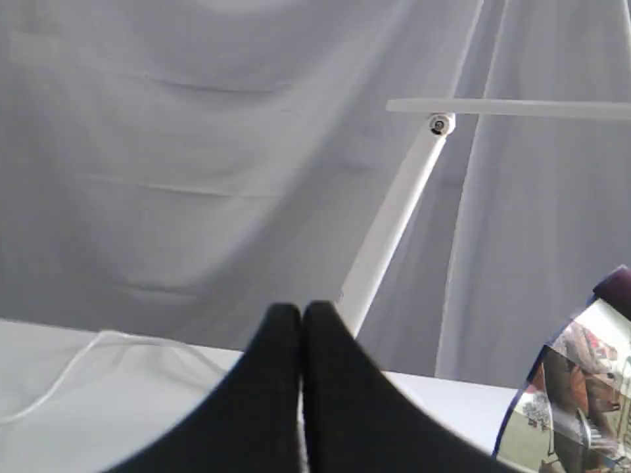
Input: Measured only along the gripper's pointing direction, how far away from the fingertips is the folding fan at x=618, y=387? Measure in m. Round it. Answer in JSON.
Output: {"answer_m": 0.23}
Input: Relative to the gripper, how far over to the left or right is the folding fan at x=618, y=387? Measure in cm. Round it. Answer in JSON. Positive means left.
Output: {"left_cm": -22}
